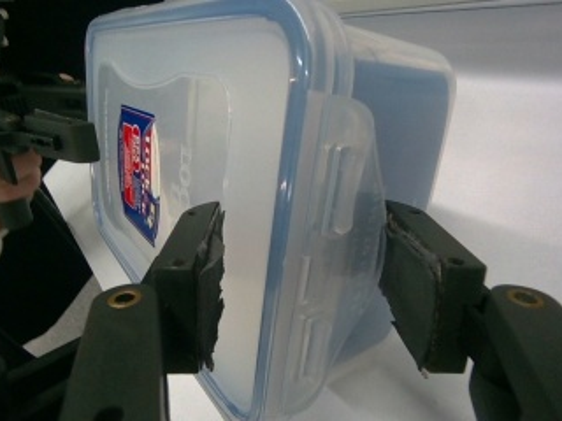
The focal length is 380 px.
### Please compute the straight-line distance between the spot at (123, 90) and the spot at (195, 363). [cm] Just the number.
16.7

### Estimate how far from the lens the spot at (334, 244) is. [cm] Just the number.
8.7

### need distance the spot at (548, 328) to the spot at (418, 30)
[cm] Just the number.
22.6

### Can you tell how much farther the camera is from the spot at (123, 90) than from the spot at (540, 153)? [cm] Just the number.
3.7

### Say the depth of the spot at (548, 328). [cm] Just the number.
6.2

### Which one is more in the foreground, the spot at (418, 30) or the spot at (195, 363)?
spot at (195, 363)

### How far into the scene is the spot at (69, 90), counting from the camera? [cm] Just the number.
24.9

### What's the 3D distance the spot at (540, 153) to the spot at (69, 90)? [cm] Just the number.
27.0

